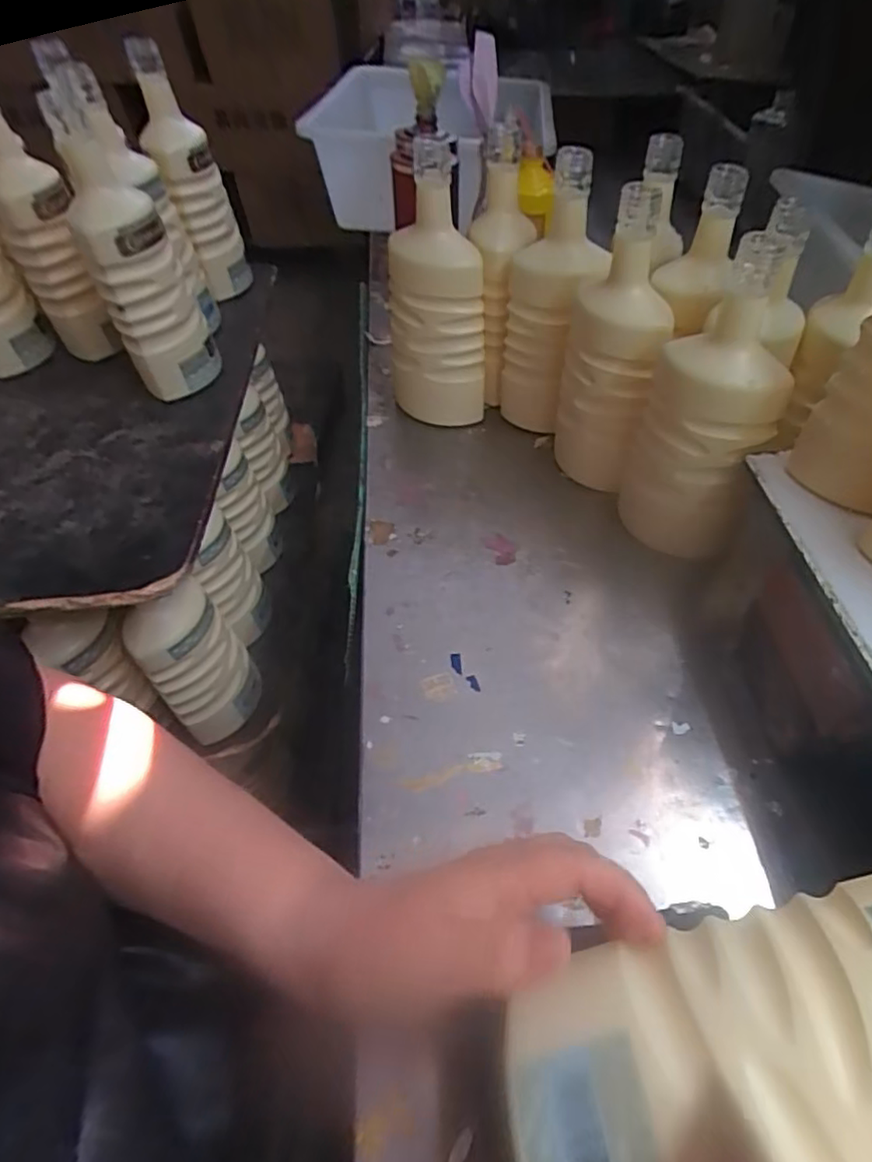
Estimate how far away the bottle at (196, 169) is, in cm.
64.7
